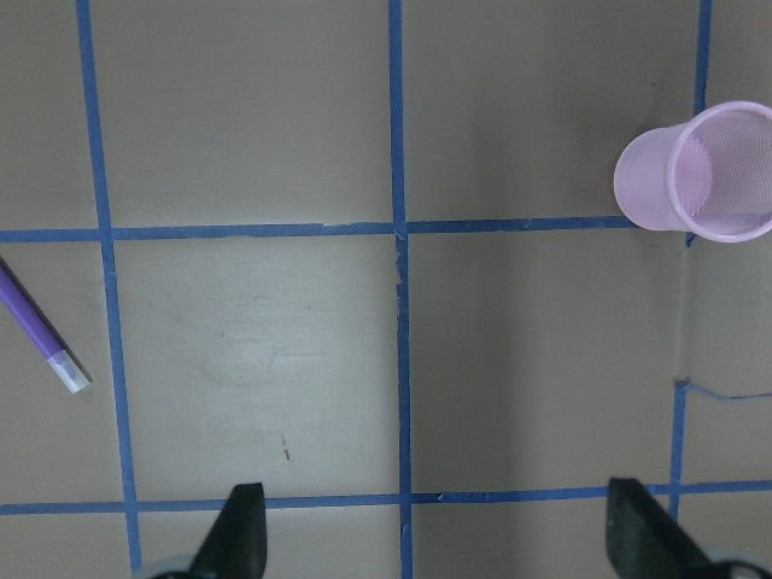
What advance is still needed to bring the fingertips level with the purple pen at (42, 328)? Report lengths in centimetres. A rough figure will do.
30 centimetres.

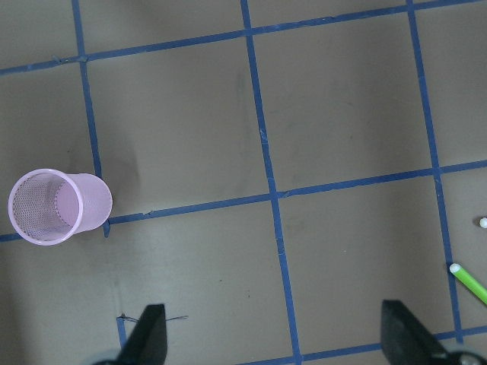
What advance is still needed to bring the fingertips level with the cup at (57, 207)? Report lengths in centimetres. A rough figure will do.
35 centimetres.

